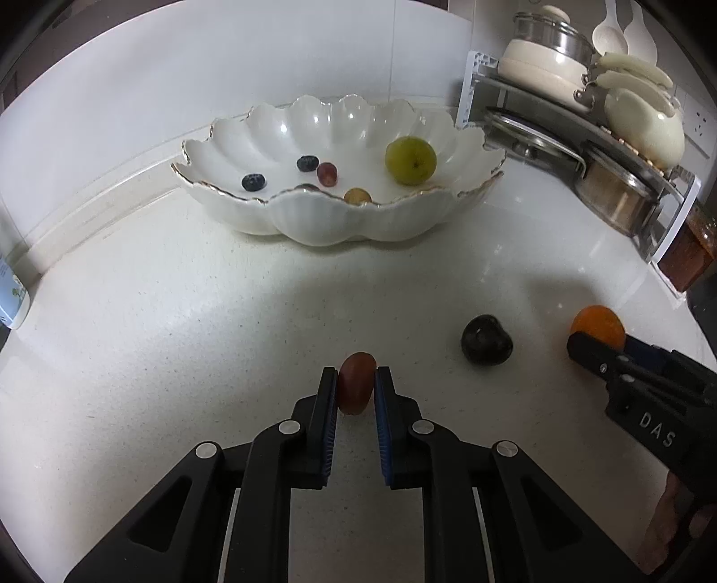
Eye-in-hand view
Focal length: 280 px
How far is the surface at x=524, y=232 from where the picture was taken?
roughly 0.226 meters
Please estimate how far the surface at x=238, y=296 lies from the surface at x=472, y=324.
roughly 0.143 meters
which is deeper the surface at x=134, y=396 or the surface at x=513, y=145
the surface at x=513, y=145
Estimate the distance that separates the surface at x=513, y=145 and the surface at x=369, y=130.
roughly 0.312 meters
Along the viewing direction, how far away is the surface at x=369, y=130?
roughly 0.291 meters
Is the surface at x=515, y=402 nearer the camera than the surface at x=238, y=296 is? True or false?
true
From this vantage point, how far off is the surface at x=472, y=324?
roughly 0.138 meters
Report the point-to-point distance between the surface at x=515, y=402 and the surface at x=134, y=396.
roughly 0.222 meters
